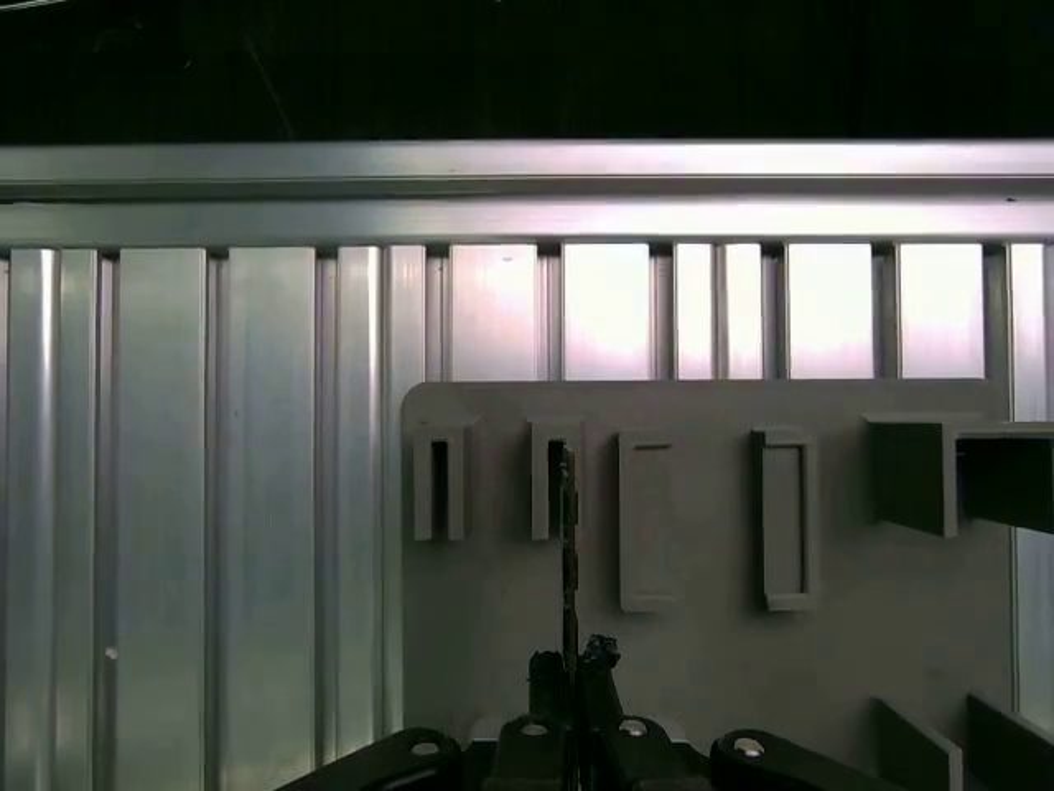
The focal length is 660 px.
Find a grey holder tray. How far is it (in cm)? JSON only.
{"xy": [796, 551], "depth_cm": 21.1}
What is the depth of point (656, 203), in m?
0.230
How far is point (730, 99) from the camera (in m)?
1.002
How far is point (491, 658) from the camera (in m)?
0.222
